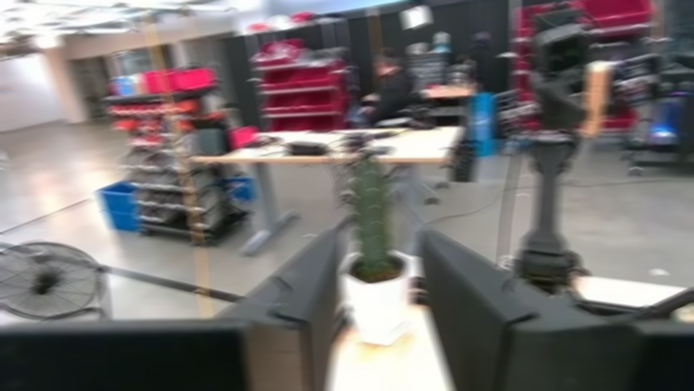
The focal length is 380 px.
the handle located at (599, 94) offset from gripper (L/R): right 24 centimeters
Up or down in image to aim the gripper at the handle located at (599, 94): up
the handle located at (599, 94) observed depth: 38 centimeters
